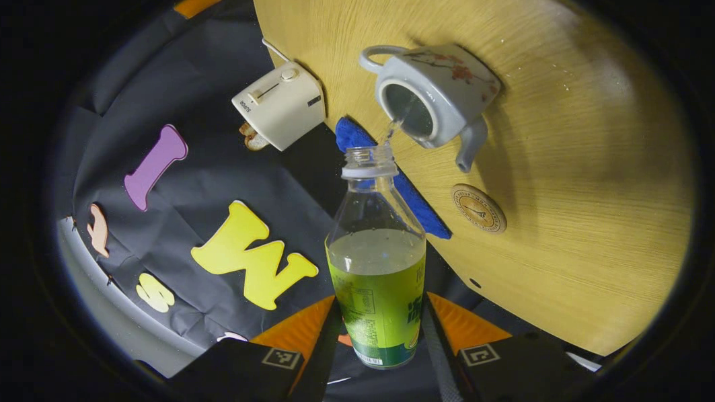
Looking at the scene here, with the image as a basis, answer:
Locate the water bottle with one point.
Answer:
(378,265)

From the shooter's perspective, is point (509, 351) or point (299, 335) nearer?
point (509, 351)

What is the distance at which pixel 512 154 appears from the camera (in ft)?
0.453

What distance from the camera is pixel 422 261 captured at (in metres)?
0.106

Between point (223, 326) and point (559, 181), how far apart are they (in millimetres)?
1017

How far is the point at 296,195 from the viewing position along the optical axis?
561mm

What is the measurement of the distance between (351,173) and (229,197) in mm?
555

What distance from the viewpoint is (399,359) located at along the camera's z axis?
0.113 metres

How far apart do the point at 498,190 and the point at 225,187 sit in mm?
615

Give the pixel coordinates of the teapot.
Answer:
[433,100]

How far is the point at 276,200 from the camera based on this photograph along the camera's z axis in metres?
0.554

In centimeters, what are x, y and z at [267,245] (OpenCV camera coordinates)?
(-26.7, 14.5, 58.0)

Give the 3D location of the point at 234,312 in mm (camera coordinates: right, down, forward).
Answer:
(-471, 455, 600)

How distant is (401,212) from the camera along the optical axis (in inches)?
4.25

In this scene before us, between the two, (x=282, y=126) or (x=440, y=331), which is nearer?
(x=440, y=331)

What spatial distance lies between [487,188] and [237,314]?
0.872 metres

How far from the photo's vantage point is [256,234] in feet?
1.852

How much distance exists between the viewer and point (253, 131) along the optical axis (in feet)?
1.281

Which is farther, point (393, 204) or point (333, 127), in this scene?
point (333, 127)

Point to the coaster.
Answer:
(480, 208)
